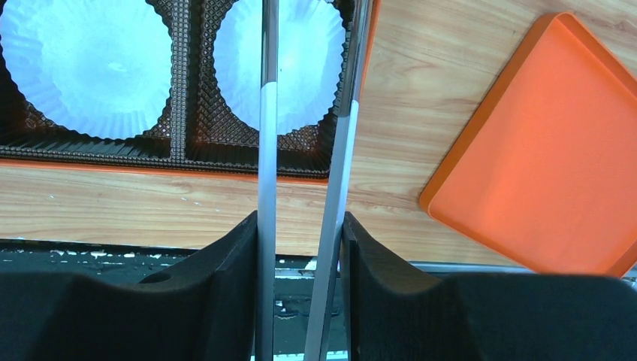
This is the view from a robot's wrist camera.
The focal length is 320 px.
- Euclidean the surface at (463, 133)–the surface at (90, 50): 291 millimetres
- the surface at (67, 107) distance from the surface at (496, 74): 330 millimetres
- the surface at (496, 74) depth estimate: 279 millimetres
- the surface at (67, 107) distance to camera: 208 millimetres
- closer to viewer the surface at (126, 89) vs the surface at (463, 133): the surface at (126, 89)
